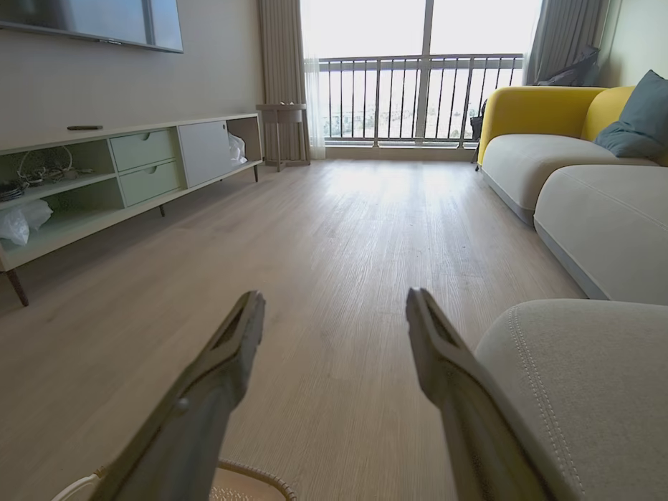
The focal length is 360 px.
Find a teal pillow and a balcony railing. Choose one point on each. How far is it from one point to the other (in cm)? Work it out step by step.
Teal pillow: at (643, 134), depth ≈ 135.8 cm
Balcony railing: at (398, 98), depth ≈ 325.0 cm
Gap in the image plane ≈ 108.6 cm
Depth gap = 325.0 − 135.8 = 189.2 cm
Total distance = √(gap in the image plane² + depth gap²) = √(108.6² + 189.2²) = 218.2 cm
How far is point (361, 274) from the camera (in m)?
1.25
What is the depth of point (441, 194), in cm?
215.9
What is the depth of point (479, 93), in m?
3.09
